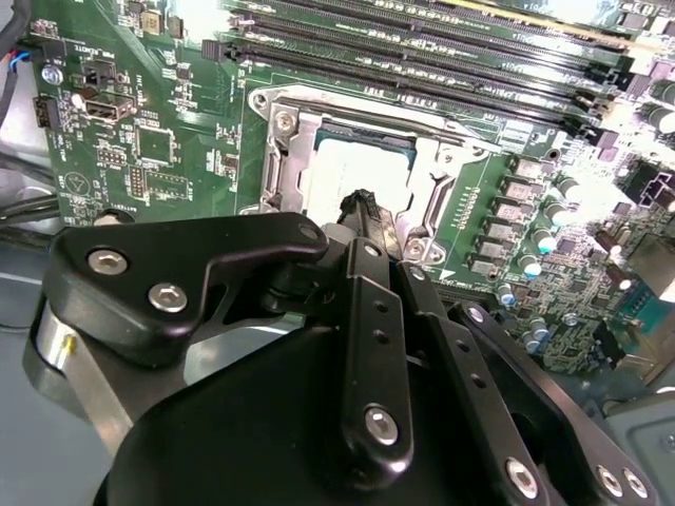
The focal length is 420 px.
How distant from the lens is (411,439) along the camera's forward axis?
65 mm

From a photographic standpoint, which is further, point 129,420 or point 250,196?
point 250,196

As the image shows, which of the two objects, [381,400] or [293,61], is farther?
[293,61]

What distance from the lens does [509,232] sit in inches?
7.58

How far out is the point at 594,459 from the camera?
8.3 centimetres

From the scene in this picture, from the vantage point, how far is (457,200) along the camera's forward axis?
0.19 metres

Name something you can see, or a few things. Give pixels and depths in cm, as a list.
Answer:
- cpu (353, 174): 18.1 cm

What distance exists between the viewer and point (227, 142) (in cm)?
18.6

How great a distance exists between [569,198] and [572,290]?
0.194 feet

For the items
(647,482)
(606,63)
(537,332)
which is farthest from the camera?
(537,332)

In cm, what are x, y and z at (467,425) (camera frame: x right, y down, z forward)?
(2.3, 3.1, 7.4)

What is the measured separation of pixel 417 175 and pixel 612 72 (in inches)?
3.07

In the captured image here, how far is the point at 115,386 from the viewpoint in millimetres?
67

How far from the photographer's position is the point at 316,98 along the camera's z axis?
0.17 metres

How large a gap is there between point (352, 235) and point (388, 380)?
0.241 ft

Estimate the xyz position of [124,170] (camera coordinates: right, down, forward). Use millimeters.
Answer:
(-100, -38, 197)

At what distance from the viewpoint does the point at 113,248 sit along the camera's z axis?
0.08 metres

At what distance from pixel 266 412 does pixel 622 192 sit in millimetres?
189
